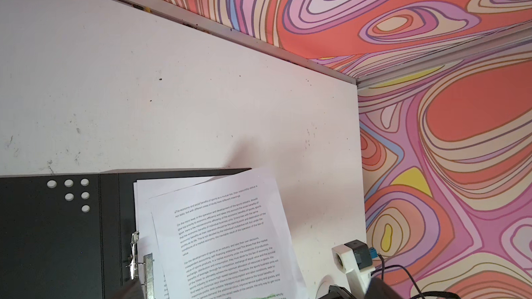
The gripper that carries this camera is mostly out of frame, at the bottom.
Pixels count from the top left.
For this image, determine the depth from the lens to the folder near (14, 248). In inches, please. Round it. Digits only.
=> 9
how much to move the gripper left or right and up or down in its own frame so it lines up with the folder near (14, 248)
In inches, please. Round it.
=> 9 left / 3 down
